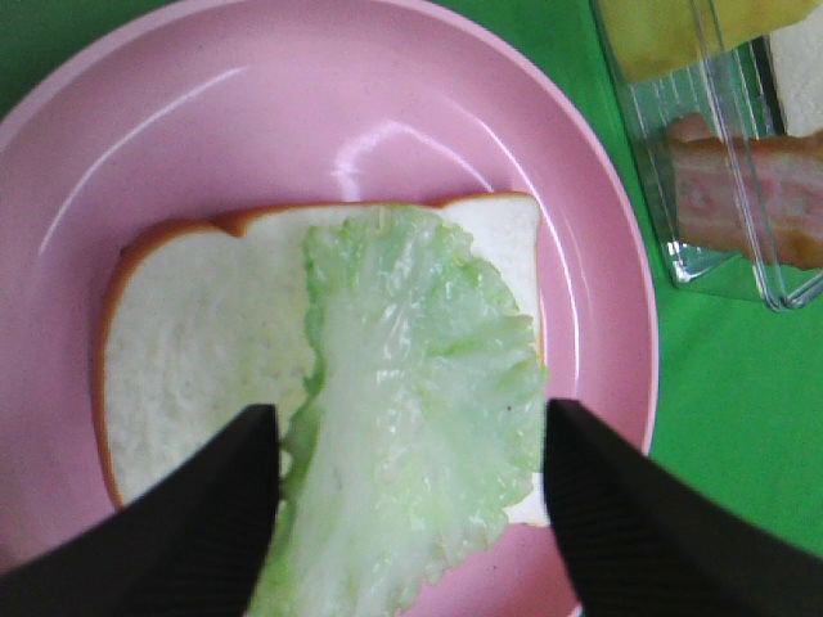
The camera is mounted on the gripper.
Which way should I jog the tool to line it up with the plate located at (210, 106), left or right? The lateral correction needed for the plate located at (210, 106) is to the left.
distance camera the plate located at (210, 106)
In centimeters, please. The depth of the plate located at (210, 106) is 16.8 cm.
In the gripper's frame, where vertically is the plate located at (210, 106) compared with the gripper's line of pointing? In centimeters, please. The gripper's vertical error to the plate located at (210, 106), expressed in its own frame, is 5.6 cm up.
